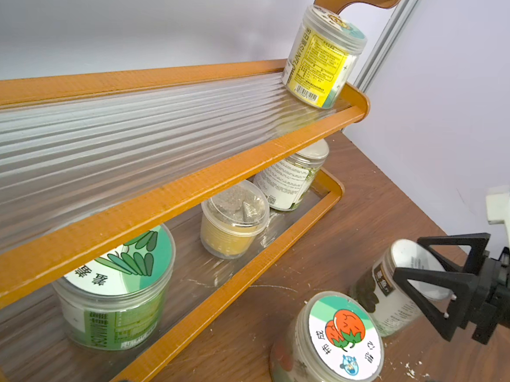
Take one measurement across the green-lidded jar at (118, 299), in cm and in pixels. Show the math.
Physical span ≈ 9.7 cm
Edges: (66, 327), (171, 272)
Apparent span = √((171 − 66)² + (327 − 272)²) = 119 px
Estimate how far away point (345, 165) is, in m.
0.657
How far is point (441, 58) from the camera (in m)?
0.644
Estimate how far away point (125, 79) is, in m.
0.249
